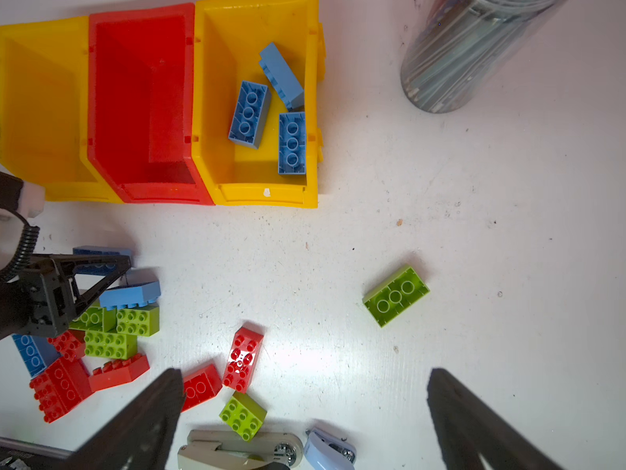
Query: From the wrist camera's view, which side of the light blue rectangular plastic brick @ 255,96 faces toward the gripper: right or left?
[1] right
[2] left
Result: 1
Query: If each object's y is its pixel distance from the top edge of the image, which is nearer zero, the light blue rectangular plastic brick @ 255,96 or the green brick @ 401,290?
[1] the green brick
[2] the light blue rectangular plastic brick
Result: 2
Query: If the robot grabbed the blue lego @ 286,84 when it meant to grab the green brick @ 401,290, did it err to the right or left?
[1] left
[2] right
Result: 1
Query: After a horizontal mirror of the image, is the green brick @ 401,290 found to the right or left of the light blue rectangular plastic brick @ 255,96?
[1] right
[2] left
Result: 2
